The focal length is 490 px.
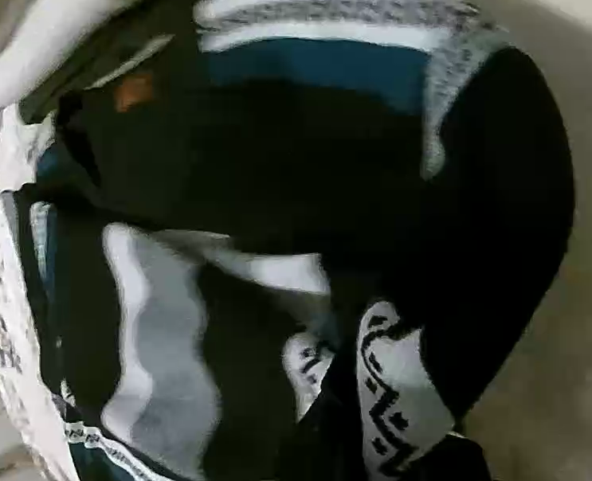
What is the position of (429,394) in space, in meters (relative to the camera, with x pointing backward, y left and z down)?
(-0.084, -0.024, 0.029)

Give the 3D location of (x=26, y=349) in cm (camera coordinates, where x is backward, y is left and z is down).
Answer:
(-50.9, 32.9, 12.2)

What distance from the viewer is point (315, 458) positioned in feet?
0.289

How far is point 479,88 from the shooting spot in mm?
92

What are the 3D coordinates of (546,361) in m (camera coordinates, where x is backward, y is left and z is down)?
(-0.117, -0.068, 0.033)

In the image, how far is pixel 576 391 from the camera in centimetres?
11.2

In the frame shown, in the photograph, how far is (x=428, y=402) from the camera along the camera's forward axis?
8.5 centimetres

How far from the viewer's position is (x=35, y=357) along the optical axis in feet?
1.579

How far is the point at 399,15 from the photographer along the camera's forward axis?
0.109 metres

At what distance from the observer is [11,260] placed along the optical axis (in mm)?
484

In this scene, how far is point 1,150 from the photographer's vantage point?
0.462 m

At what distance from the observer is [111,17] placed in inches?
7.98
